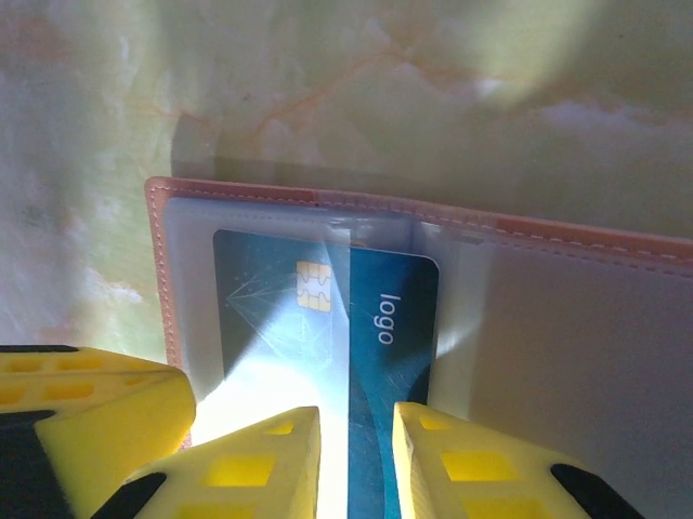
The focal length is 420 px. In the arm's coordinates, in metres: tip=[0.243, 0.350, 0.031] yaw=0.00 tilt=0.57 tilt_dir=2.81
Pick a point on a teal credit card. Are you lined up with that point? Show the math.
Teal credit card: pixel (325, 308)
Where the gripper would land: (374, 406)
Offset right in the image ≈ -0.012 m
Offset up in the image ≈ 0.023 m
Image right, in the arm's axes = (cos(yaw), sin(yaw)) = (cos(0.00), sin(0.00)) = (1.000, 0.000)
Image up, in the arm's axes = (-sin(yaw), cos(yaw)) = (0.000, 1.000)
Move = offset right · image right + offset up · image up = -0.012 · (1.000, 0.000) + 0.023 · (0.000, 1.000) = (-0.012, 0.023) m
Goal = tip + move = (0.243, 0.350) + (-0.012, 0.023) = (0.231, 0.373) m
Length of the move = √((-0.012)² + 0.023²) = 0.026 m
Lined up (within 0.02 m)? 0.026 ≥ 0.02, so no
